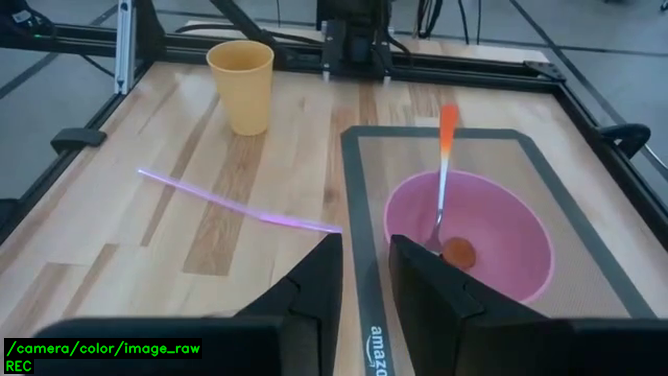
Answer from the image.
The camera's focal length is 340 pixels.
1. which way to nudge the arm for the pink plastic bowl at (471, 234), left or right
right
